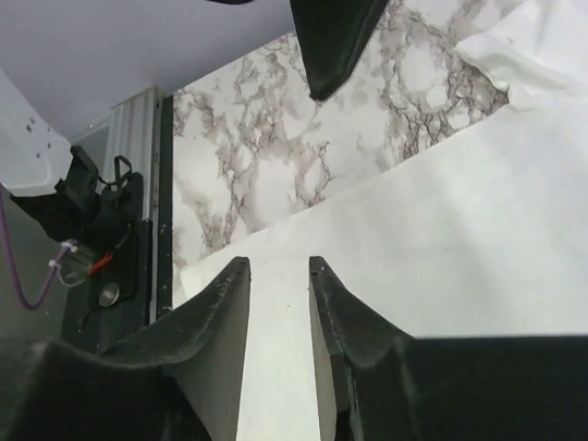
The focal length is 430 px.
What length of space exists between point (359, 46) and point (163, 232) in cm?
45.8

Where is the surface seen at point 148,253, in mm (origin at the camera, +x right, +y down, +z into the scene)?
(-182, 41, 535)

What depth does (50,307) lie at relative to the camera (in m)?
0.560

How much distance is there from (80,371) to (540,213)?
1.287ft

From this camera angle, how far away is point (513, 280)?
34.2 centimetres

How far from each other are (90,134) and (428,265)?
2.049 feet

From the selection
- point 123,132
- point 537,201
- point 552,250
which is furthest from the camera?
point 123,132

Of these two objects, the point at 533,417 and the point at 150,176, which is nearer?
the point at 533,417

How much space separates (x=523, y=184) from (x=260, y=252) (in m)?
0.262

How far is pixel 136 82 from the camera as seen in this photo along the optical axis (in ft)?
2.341

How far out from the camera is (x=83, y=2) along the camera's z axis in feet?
1.943

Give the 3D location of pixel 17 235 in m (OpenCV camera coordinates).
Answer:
(-0.437, 0.024, 0.673)

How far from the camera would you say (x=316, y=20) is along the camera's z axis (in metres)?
0.157

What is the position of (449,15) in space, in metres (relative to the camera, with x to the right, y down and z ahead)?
(0.193, -0.254, 0.519)

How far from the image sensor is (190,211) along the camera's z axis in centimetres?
54.2

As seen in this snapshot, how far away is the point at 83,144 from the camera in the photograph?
0.730 metres

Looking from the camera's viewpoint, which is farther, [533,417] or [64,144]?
[64,144]

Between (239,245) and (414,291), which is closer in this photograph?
(414,291)

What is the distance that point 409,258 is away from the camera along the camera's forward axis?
387 millimetres

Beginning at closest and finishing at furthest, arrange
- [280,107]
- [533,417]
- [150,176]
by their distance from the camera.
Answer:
1. [533,417]
2. [280,107]
3. [150,176]

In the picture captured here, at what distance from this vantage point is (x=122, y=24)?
0.627m

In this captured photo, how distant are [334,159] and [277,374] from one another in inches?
9.32

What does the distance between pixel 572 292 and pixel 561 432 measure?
35.1 centimetres
